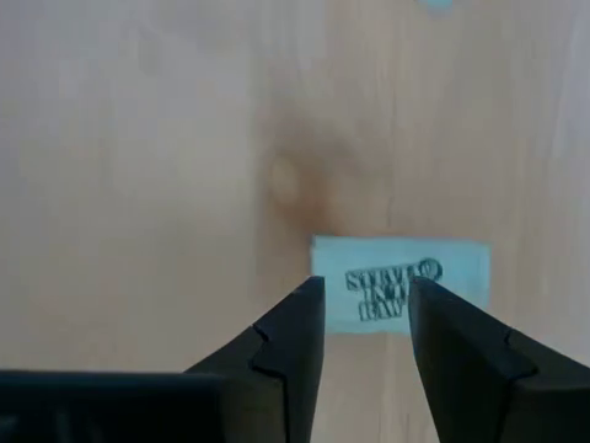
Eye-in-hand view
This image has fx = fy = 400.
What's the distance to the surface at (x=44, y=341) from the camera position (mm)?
approximately 140 mm

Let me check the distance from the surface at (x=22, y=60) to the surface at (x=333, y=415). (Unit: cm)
approximately 15.8 cm

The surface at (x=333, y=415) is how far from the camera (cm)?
approximately 14.3 cm

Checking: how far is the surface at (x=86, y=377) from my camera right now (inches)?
approximately 1.4 in

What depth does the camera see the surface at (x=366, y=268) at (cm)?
approximately 13.2 cm

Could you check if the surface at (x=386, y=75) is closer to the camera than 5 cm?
no

